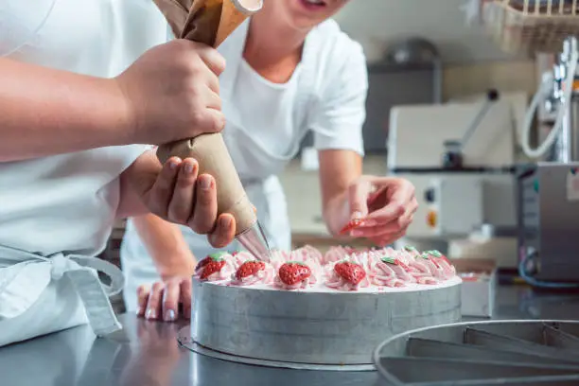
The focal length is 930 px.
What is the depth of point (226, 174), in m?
0.89
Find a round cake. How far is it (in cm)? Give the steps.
Position in the image: (320, 303)
Opposite edges: (193, 312), (458, 291)
Size in pixels = √((458 - 193)² + (312 - 291)²) = 266 px
Actual size ≈ 26.0 cm
Distance from the camera = focal length · actual size / size in pixels = 930 · 26.0 / 266 = 90.9 cm
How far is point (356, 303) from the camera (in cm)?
88.8
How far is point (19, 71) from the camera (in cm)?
82.2
